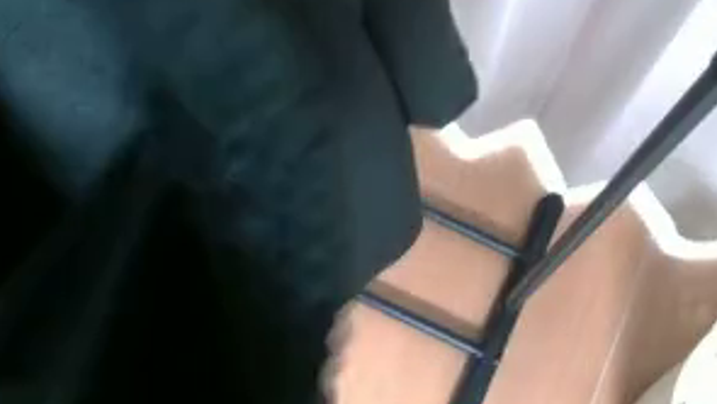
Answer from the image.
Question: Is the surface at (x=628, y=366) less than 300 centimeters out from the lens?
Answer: Yes.

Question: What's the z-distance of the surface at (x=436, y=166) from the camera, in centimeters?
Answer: Close to 131.4 centimeters.

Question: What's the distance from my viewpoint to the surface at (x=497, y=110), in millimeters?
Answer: Somewhere near 1240 millimeters.

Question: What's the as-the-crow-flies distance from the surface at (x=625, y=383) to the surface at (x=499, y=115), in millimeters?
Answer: Straight line: 464 millimeters.

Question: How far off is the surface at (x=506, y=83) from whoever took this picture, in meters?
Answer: I'd estimate 1.153 meters.

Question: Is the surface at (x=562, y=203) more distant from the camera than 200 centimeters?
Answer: No.

